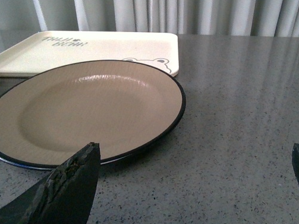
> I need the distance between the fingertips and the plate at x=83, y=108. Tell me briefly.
Close to 253 millimeters.
